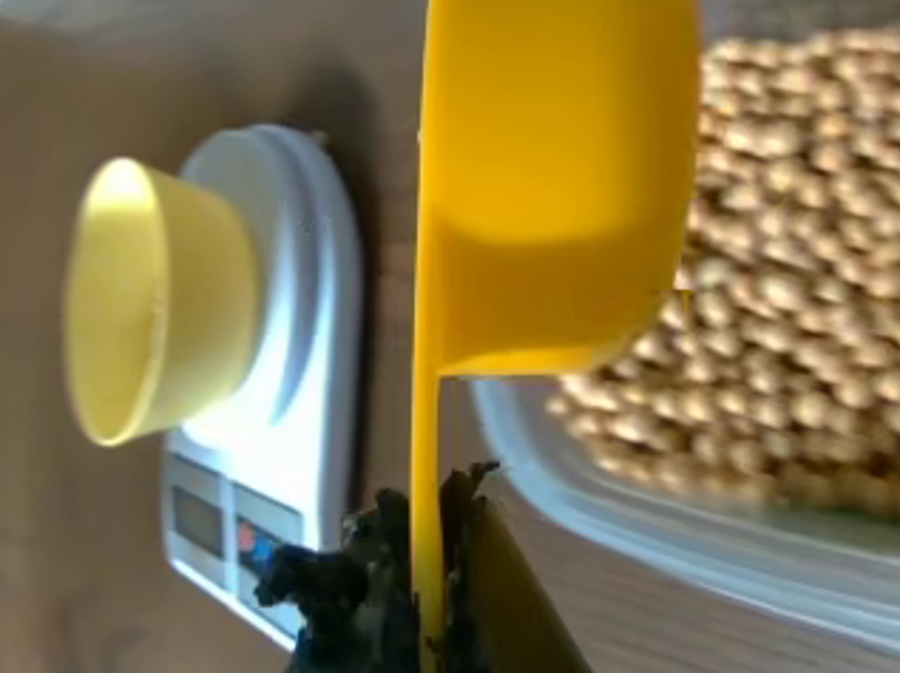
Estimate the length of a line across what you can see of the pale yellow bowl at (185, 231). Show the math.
Physical size ≈ 10.0 cm
Opposite edges: (161, 174), (161, 430)
Size in the image = 430 - 174 = 256 px
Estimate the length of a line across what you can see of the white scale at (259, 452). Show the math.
Physical size ≈ 21.8 cm
Opposite edges: (247, 620), (279, 130)
Size in the image = √((279 - 247)² + (620 - 130)²) = 491 px
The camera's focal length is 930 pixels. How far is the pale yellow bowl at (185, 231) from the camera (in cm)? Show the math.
Distance from the camera = focal length × physical size / size in the image = 930 × 10.0 / 256 = 36.3 cm
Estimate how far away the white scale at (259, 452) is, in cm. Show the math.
Distance from the camera = focal length × physical size / size in the image = 930 × 21.8 / 491 = 41.3 cm
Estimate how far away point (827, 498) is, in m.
0.167
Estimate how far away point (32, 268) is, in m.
0.806
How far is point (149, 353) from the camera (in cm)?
43.3
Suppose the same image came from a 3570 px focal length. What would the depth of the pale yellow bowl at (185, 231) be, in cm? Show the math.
Distance from the camera = focal length × physical size / size in the image = 3570 × 10.0 / 256 = 139.5 cm
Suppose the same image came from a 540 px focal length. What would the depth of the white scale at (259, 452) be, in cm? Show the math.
Distance from the camera = focal length × physical size / size in the image = 540 × 21.8 / 491 = 24.0 cm
